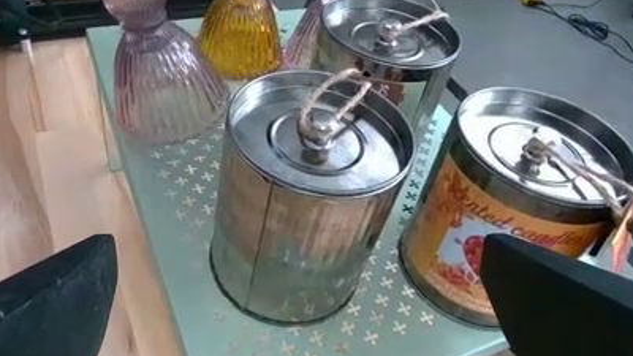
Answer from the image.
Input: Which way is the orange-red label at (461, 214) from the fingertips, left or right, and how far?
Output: Probably 3.0 in to the right.
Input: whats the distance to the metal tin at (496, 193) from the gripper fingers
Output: The gap is 4.9 in.
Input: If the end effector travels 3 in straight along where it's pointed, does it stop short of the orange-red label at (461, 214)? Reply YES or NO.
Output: YES
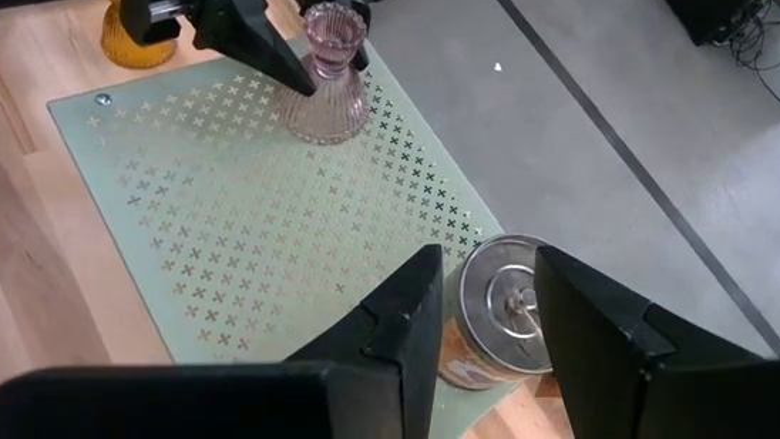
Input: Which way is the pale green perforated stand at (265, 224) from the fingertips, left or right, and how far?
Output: Probably 5.3 in to the left.
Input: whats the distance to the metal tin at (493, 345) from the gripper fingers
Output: The gap is 5.4 in.
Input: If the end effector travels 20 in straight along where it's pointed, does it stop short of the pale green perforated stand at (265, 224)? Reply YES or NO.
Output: NO
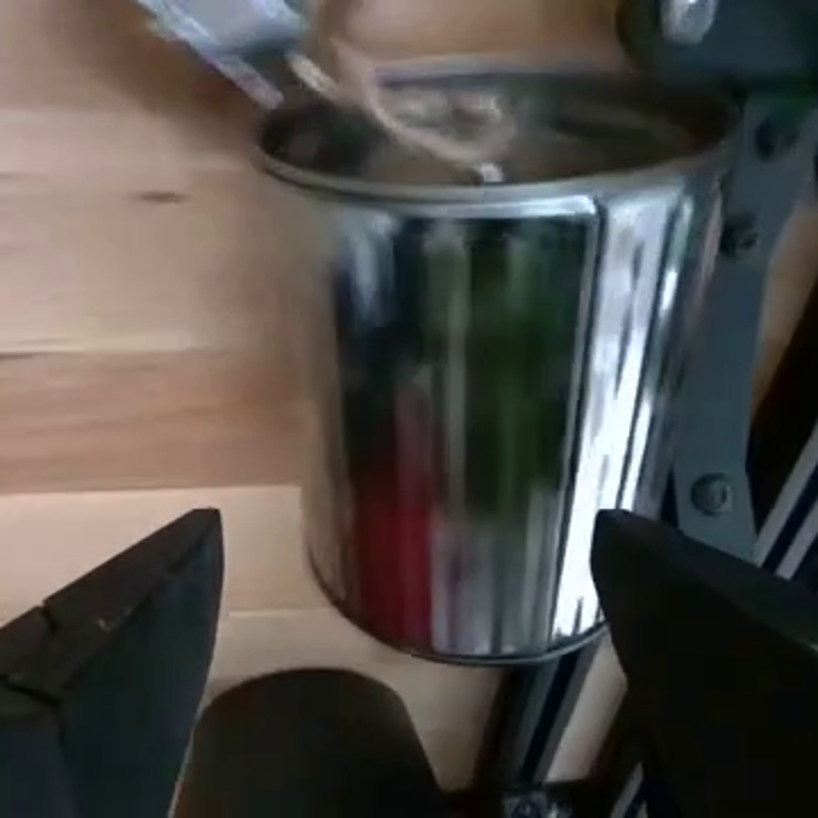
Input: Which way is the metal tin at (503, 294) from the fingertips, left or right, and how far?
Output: Probably 0.5 in to the right.
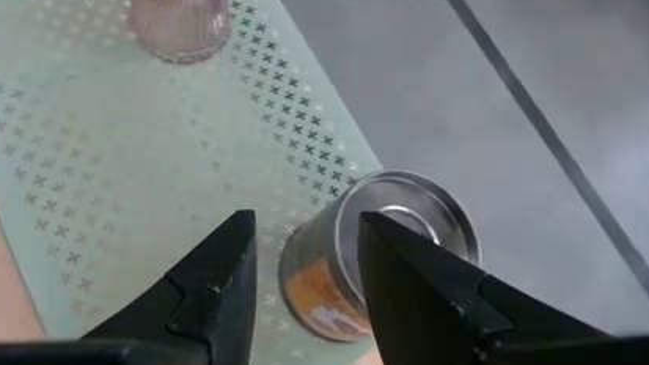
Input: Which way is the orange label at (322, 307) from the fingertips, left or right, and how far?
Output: Probably 0.7 in to the right.
